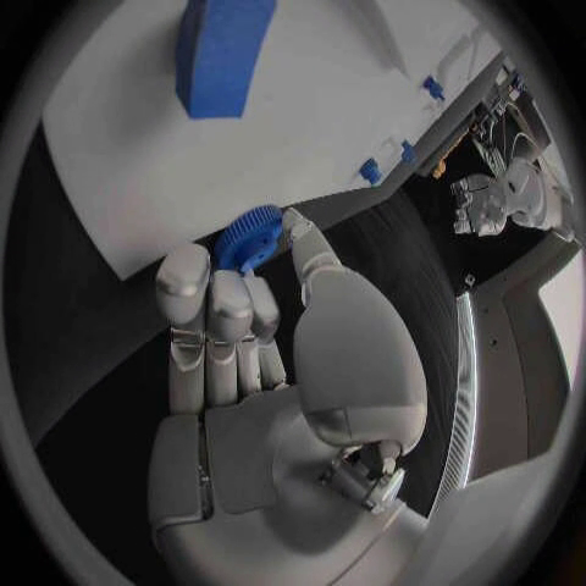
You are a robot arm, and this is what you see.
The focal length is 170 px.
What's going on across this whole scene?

Seen through a round, fisheye-like view, a grey robot hand grips a blue gear at the edge of a white table. A tall blue block and a few small blue pieces sit on the table. Off to the right, another grey robotic hand or similar mechanism is visible against a dark background.

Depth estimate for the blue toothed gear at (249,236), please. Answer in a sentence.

That's 11.2 cm.

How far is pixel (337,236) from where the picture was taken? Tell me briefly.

89.6 cm.

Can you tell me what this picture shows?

A grey robotic hand holds a blue toothed gear beside a white tabletop with other blue parts on it.

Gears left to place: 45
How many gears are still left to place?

45 gears

